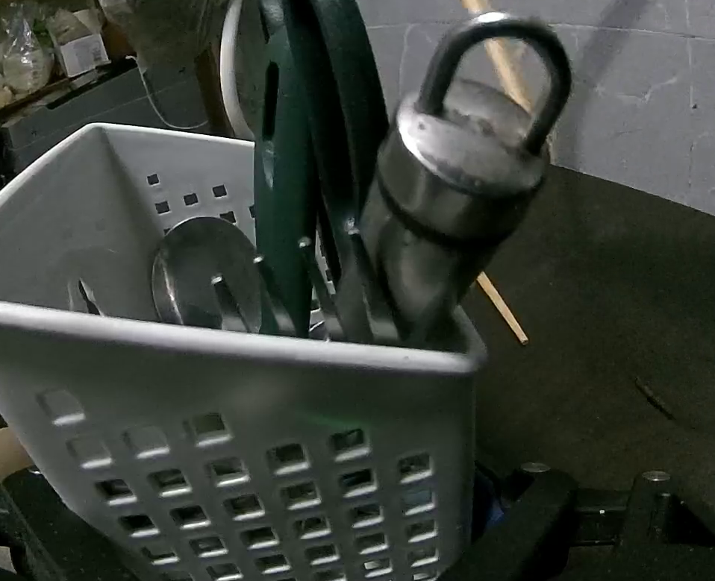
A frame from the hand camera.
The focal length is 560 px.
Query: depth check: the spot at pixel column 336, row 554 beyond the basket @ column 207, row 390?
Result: yep
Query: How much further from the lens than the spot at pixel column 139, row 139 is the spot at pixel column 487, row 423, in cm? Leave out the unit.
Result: 10.3
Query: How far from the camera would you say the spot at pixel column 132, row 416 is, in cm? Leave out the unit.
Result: 8.5
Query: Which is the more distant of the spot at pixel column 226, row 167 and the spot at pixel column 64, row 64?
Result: spot at pixel column 64, row 64
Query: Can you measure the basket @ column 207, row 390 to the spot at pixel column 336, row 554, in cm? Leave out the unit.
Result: 5.3
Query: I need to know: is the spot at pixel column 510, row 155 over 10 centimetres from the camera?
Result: nope
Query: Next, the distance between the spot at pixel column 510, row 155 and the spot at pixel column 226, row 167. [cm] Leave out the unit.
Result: 10.9
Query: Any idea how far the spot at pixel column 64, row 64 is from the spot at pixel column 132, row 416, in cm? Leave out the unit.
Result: 200.4
